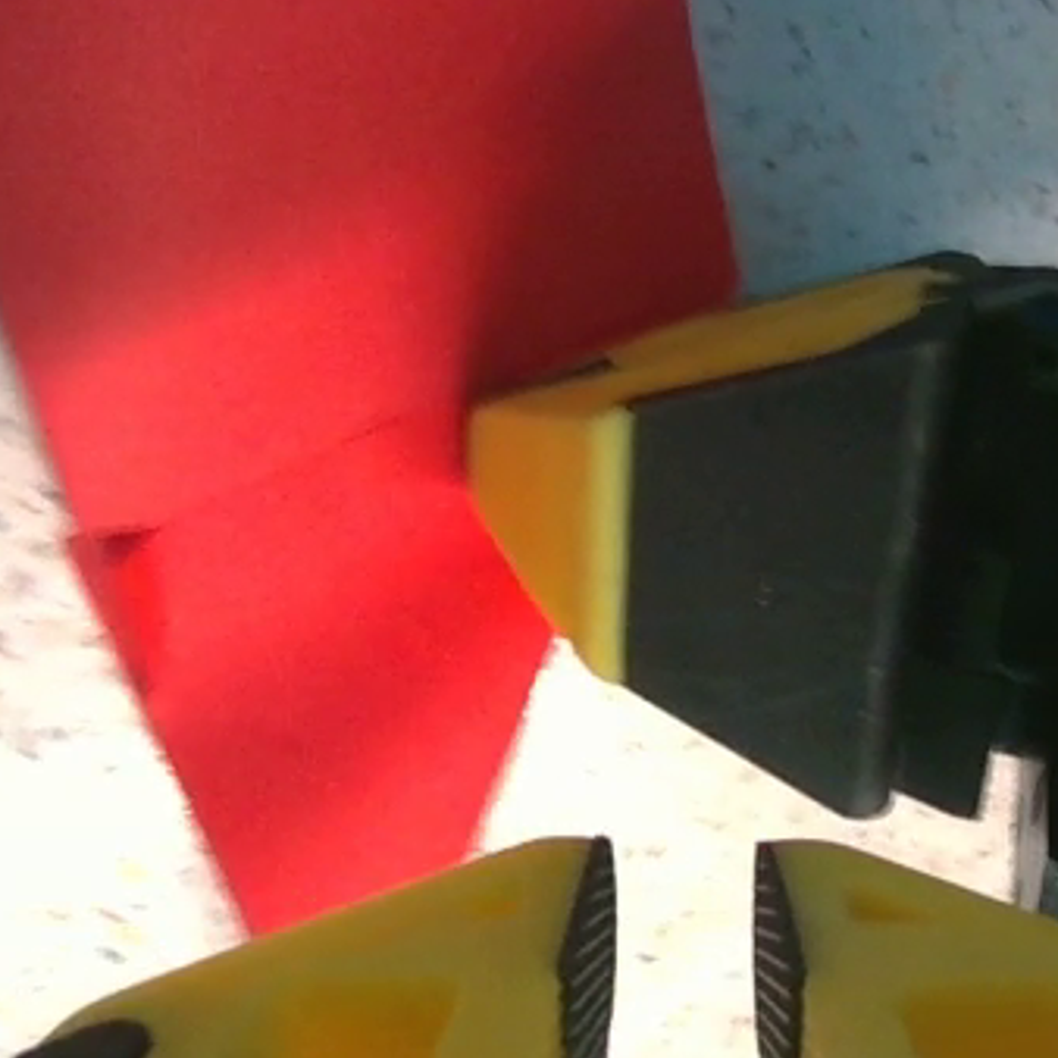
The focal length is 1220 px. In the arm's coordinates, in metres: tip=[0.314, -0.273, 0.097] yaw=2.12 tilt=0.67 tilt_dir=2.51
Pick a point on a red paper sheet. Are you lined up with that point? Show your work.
Red paper sheet: pixel (286, 10)
Going straight down, the gripper lands at: (304, 586)
Gap right in the image ≈ 0.003 m
Gap up in the image ≈ 0.072 m
Image right, in the arm's axes = (cos(yaw), sin(yaw)) = (cos(2.12), sin(2.12)) = (-0.522, 0.853)
Image up, in the arm's axes = (-sin(yaw), cos(yaw)) = (-0.853, -0.522)
Move = gap right × image right + gap up × image up = 0.003 × (-0.522, 0.853) + 0.072 × (-0.853, -0.522) = (-0.063, -0.035) m
Target = tip + move = (0.314, -0.273) + (-0.063, -0.035) = (0.251, -0.308) m
Length of the move = √((-0.063)² + (-0.035)²) = 0.072 m
Lined up (within 0.02 m)? 0.072 ≥ 0.02, so no
